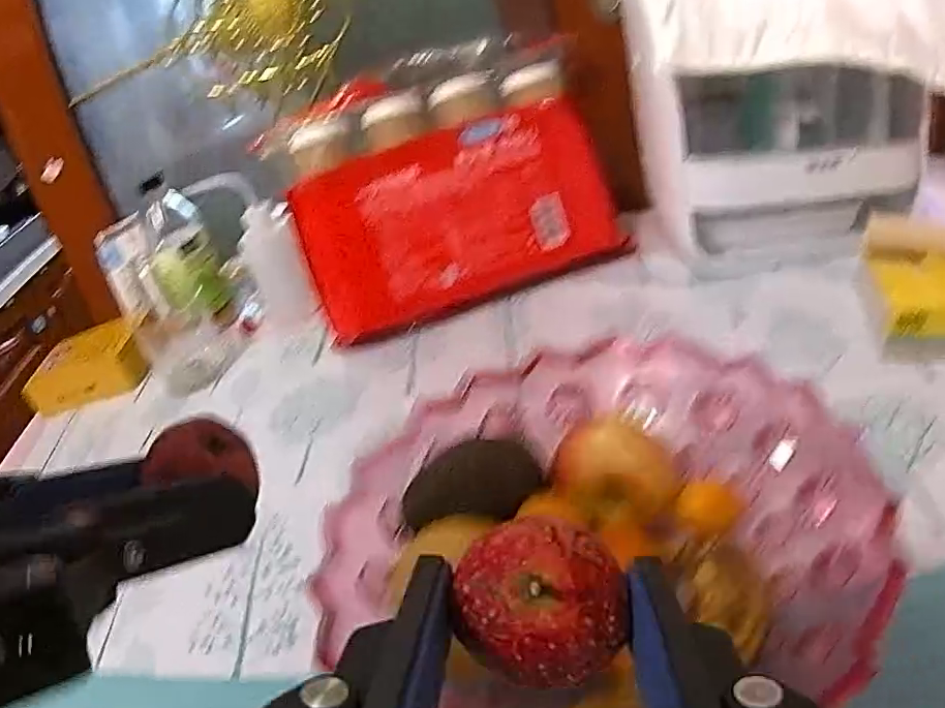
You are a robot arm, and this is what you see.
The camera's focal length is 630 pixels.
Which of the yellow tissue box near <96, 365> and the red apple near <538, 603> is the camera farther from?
The yellow tissue box, by depth.
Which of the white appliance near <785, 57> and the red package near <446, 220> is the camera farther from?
The red package, by depth.
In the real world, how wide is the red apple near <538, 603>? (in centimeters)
The red apple near <538, 603>: about 3.1 cm.
